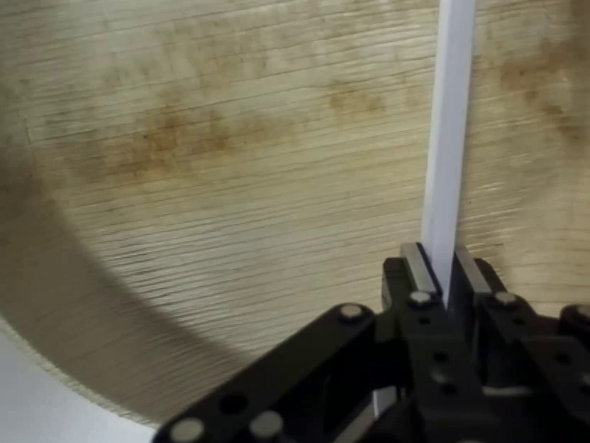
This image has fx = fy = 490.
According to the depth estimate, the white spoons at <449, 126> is 145 mm from the camera.
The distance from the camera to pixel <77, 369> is 206 mm.
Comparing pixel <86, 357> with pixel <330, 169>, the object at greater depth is pixel <86, 357>.
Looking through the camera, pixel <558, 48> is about 136 mm away.
